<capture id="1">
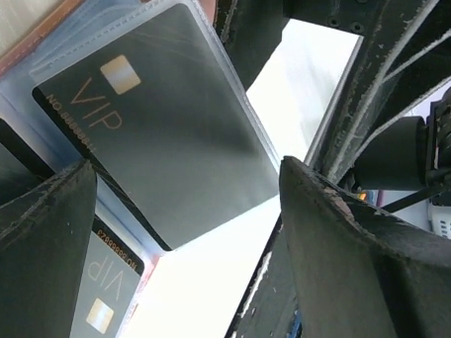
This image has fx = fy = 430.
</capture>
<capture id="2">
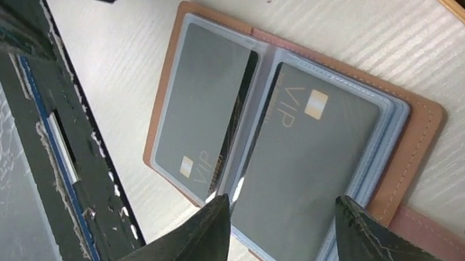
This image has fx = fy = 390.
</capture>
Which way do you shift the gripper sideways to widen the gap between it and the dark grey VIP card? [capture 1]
Right.
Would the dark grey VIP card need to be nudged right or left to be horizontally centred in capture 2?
Left.
